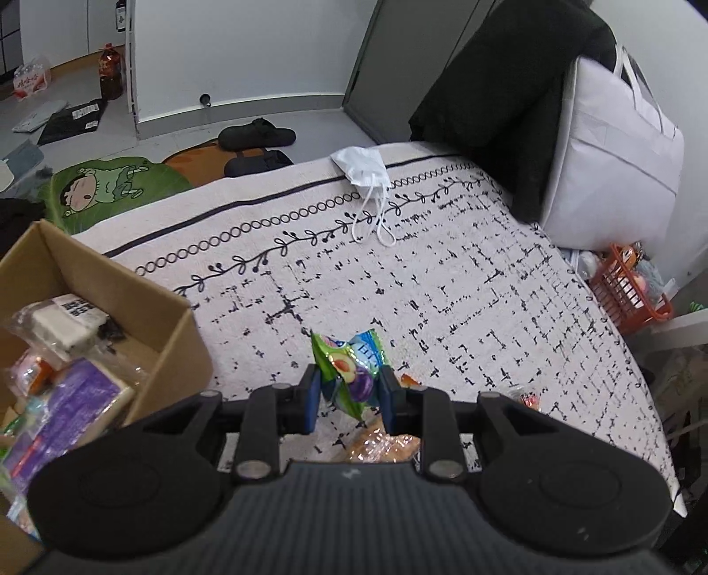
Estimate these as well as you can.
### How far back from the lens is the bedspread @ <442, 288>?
I'd estimate 32.4cm.

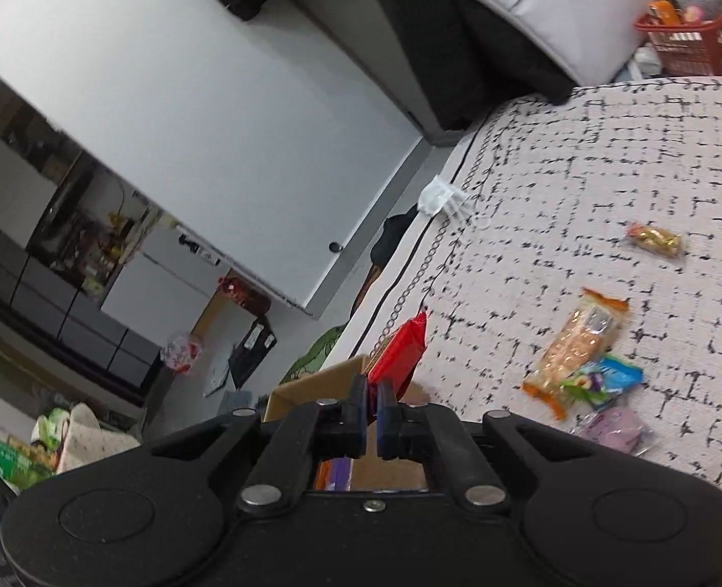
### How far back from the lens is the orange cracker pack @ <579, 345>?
I'd estimate 26.1cm.

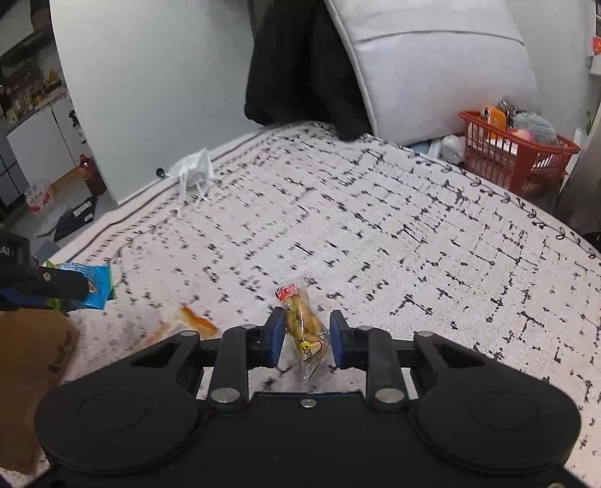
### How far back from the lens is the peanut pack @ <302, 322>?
I'd estimate 14.3cm.

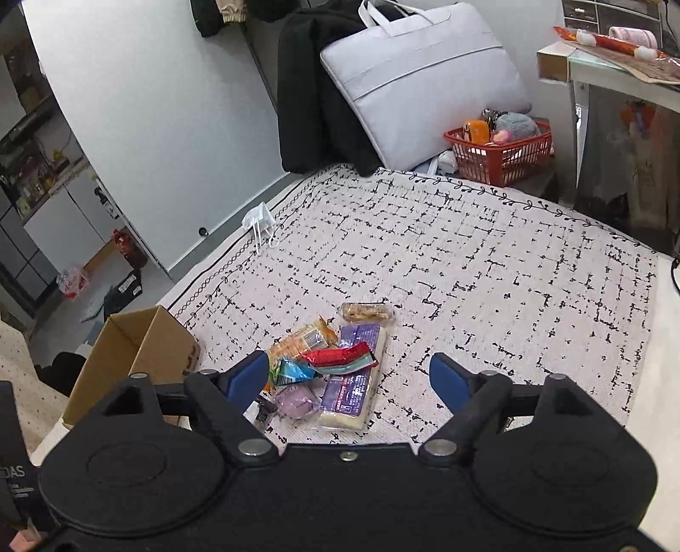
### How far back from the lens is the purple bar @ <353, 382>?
I'd estimate 29.4cm.

